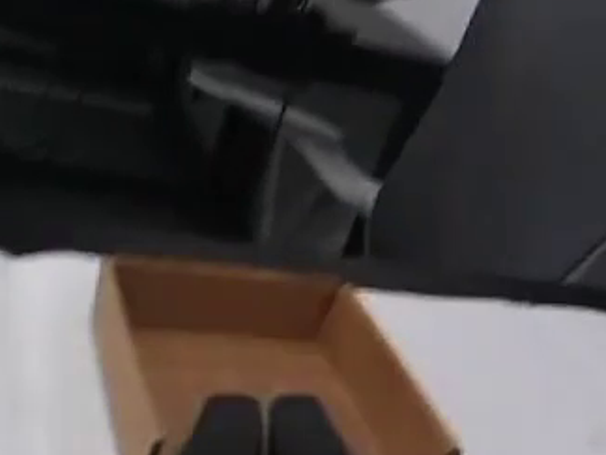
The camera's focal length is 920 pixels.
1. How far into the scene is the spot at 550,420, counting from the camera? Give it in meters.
0.58 m
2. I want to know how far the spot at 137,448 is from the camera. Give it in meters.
0.40 m
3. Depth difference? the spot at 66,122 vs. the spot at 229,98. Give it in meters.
1.27 m
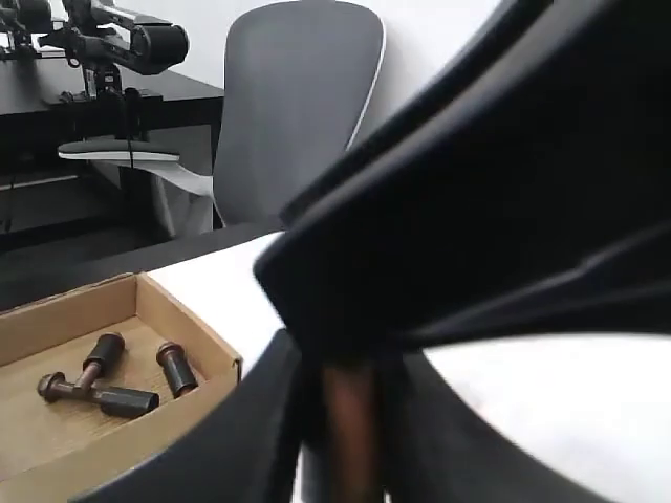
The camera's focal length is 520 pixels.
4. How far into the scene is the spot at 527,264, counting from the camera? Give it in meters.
0.07 m
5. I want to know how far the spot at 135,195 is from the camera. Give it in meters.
2.20 m
